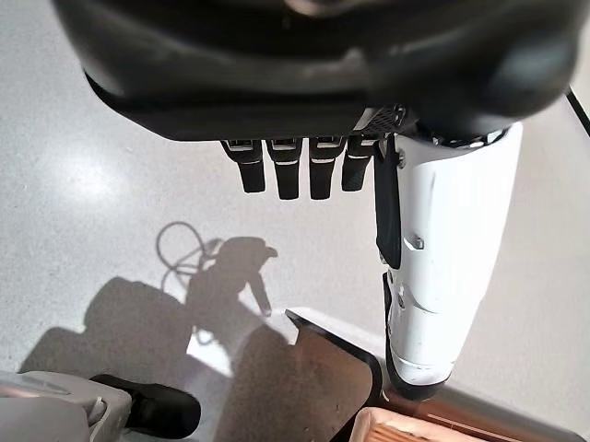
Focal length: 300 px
For the surface at (x=295, y=338) versus the surface at (x=122, y=307), the deeper object is the surface at (x=295, y=338).
Of the surface at (x=152, y=385) and the surface at (x=257, y=331), the one with the larger depth is the surface at (x=257, y=331).
From where the picture was taken, the surface at (x=266, y=283) is about 544 millimetres away.
The image puts the surface at (x=272, y=228) at a depth of 583 millimetres.
From the viewpoint of this photo, the surface at (x=42, y=101) is 518 millimetres away.
The direct distance between the surface at (x=266, y=283) and the surface at (x=152, y=385) works out to 227 millimetres.
